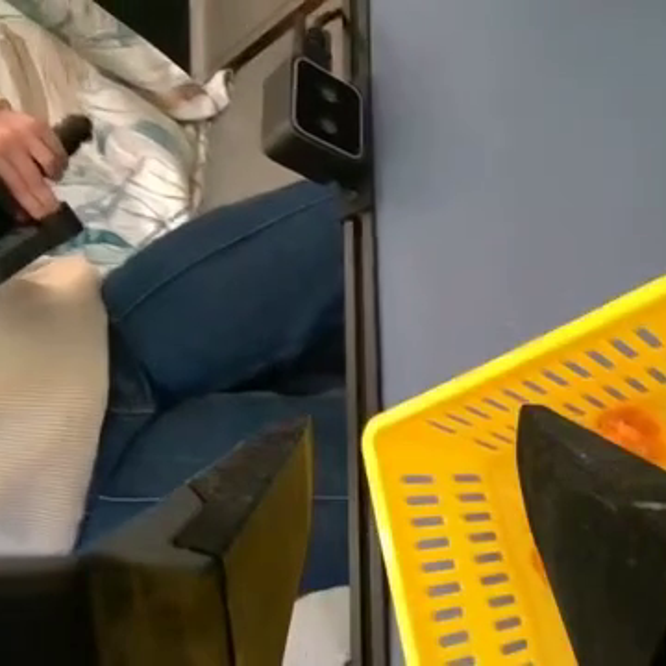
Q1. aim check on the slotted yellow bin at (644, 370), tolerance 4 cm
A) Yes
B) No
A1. B

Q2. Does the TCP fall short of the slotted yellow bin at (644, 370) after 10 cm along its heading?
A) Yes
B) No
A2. B

